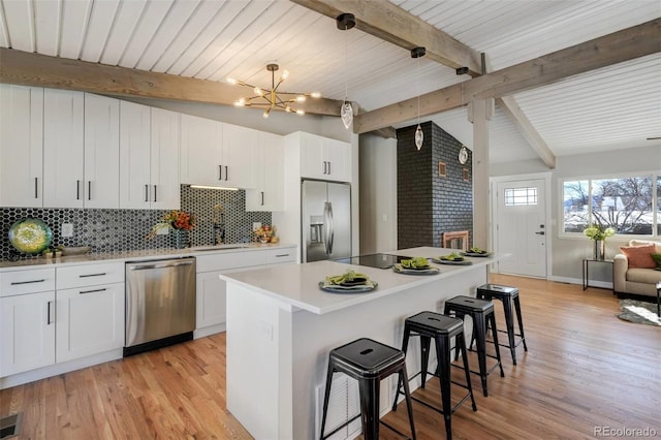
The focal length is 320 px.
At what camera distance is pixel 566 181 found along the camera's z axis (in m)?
6.09

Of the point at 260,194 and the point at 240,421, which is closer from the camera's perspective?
the point at 240,421

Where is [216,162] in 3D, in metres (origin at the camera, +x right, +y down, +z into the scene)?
(-1.38, -0.69, 3.82)

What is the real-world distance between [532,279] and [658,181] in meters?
2.55

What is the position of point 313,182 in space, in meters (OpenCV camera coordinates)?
(-0.24, -0.52, 4.38)

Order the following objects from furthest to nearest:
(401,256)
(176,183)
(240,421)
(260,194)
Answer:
(260,194) → (176,183) → (401,256) → (240,421)

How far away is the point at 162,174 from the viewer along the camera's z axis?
344cm

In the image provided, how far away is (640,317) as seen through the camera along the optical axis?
3.97m

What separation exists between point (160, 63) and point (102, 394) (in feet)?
9.66

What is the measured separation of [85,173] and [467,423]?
3.77m

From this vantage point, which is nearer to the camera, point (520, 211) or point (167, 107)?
point (167, 107)

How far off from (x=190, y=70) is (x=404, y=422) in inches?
147

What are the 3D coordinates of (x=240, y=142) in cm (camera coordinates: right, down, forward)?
(-116, -100, 403)

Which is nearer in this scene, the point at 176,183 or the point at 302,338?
the point at 302,338

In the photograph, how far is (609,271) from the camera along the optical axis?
18.1 feet

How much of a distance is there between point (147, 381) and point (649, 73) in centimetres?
607

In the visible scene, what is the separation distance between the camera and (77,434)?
191 centimetres

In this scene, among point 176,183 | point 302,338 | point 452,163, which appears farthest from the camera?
point 452,163

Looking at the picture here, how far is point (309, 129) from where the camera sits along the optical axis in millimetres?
5148

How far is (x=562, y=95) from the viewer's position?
14.0ft

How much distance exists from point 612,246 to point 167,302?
7.04 metres

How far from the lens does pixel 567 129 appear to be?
16.7 feet

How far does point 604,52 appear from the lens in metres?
2.99
